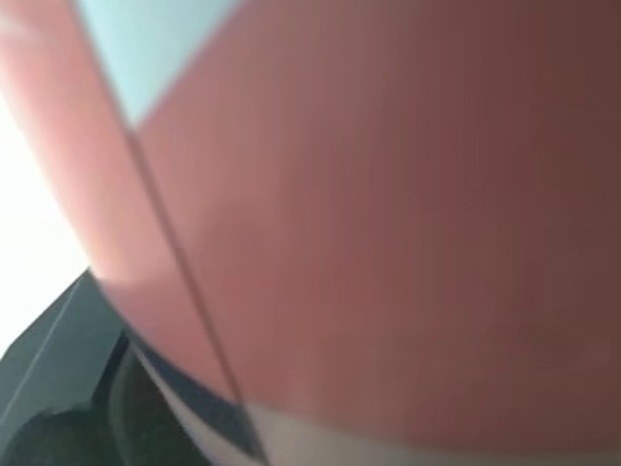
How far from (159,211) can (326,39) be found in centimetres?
2.0

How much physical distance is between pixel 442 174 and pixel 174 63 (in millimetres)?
19

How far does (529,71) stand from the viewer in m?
0.041

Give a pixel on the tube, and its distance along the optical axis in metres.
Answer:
[450,124], 0.044 metres

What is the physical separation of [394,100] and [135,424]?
0.040 metres

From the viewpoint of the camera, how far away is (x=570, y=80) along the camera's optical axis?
0.041m

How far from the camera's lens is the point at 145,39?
47 mm

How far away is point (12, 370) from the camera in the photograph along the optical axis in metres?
0.067

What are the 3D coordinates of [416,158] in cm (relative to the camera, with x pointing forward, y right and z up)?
(4.5, 0.7, 0.5)

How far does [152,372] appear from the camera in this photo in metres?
0.067

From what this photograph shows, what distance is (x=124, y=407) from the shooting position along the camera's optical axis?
67 millimetres

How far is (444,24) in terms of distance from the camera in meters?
0.041

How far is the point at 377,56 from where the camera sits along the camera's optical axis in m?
0.042

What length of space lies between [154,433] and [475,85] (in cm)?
4.5

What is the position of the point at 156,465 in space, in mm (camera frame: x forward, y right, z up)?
(70, -14, -21)
